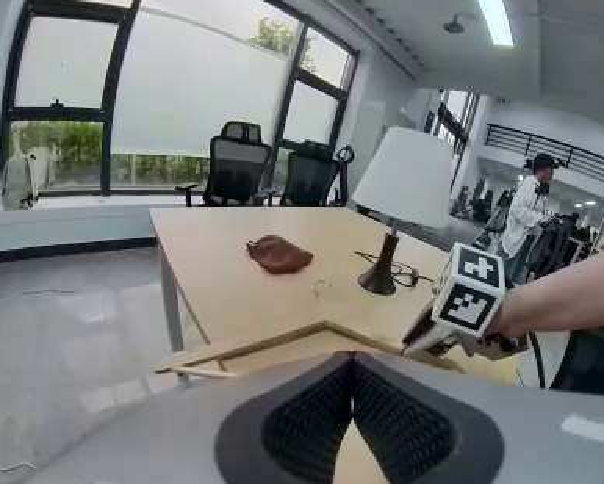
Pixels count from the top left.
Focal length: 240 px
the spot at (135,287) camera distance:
60 inches
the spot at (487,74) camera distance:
87 inches
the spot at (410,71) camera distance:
113 inches
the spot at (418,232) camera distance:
156 inches
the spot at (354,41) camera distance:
95 inches
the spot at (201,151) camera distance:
88 inches
